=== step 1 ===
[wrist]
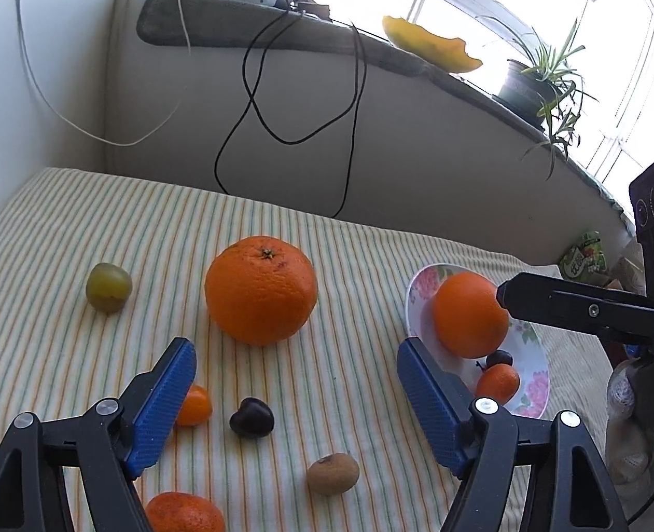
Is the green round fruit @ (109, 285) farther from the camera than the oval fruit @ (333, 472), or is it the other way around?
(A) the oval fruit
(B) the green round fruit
(B) the green round fruit
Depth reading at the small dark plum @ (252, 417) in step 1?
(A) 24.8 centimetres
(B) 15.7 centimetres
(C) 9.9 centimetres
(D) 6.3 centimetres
(B) 15.7 centimetres
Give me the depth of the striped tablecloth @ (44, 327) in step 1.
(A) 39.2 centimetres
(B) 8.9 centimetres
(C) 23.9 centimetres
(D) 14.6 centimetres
(D) 14.6 centimetres
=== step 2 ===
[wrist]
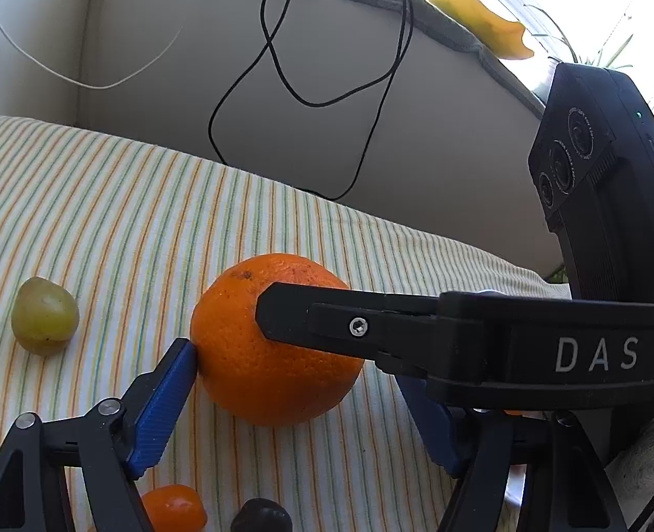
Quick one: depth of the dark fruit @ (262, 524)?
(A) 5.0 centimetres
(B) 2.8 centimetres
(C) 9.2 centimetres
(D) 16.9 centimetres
(C) 9.2 centimetres
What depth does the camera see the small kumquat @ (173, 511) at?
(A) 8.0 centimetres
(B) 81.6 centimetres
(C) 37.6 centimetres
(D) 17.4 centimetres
(A) 8.0 centimetres
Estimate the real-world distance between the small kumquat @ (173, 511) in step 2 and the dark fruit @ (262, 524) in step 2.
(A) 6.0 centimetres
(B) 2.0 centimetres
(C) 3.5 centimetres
(C) 3.5 centimetres
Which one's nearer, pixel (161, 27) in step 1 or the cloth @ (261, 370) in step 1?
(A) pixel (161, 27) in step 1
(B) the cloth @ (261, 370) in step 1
(B) the cloth @ (261, 370) in step 1
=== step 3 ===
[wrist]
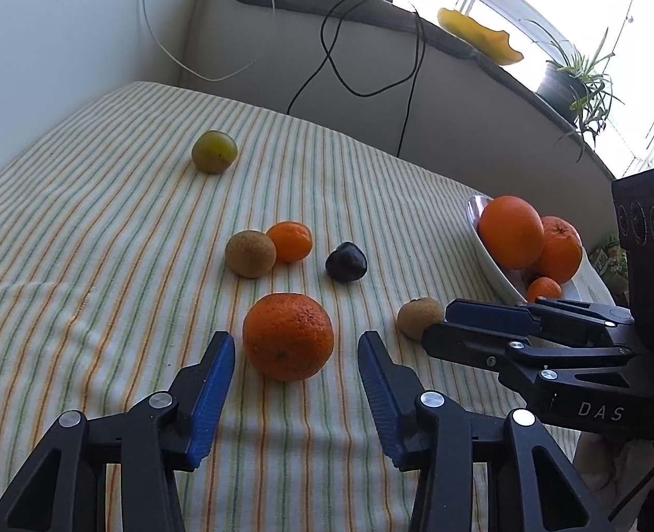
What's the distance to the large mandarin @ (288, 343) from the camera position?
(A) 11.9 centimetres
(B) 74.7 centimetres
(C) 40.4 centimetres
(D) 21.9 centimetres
(A) 11.9 centimetres
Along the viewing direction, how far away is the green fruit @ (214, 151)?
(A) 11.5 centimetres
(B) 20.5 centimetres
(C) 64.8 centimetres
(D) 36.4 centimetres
(B) 20.5 centimetres
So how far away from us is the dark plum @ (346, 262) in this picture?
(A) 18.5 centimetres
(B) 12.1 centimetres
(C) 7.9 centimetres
(A) 18.5 centimetres
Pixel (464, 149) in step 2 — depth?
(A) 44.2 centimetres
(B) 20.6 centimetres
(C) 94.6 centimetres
(A) 44.2 centimetres
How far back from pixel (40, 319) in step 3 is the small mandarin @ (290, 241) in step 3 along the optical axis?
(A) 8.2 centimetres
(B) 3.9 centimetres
(A) 8.2 centimetres
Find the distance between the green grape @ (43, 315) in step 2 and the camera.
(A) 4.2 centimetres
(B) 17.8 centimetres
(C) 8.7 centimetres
(C) 8.7 centimetres
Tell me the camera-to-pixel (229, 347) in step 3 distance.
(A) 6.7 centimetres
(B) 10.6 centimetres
(B) 10.6 centimetres
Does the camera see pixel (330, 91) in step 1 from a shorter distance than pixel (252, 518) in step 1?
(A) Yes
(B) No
(B) No
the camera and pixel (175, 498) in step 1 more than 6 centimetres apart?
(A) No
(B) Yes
(B) Yes
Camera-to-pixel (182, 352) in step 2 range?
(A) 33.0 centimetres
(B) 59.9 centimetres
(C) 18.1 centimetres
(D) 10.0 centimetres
(D) 10.0 centimetres
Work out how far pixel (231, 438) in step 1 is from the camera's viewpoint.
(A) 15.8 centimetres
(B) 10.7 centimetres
(A) 15.8 centimetres
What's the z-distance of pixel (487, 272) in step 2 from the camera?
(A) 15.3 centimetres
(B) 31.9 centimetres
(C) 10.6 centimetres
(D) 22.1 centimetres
(B) 31.9 centimetres
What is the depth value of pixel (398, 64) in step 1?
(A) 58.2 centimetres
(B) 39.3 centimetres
(B) 39.3 centimetres
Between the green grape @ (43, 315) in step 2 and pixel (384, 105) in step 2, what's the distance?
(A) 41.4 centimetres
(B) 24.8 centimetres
(A) 41.4 centimetres
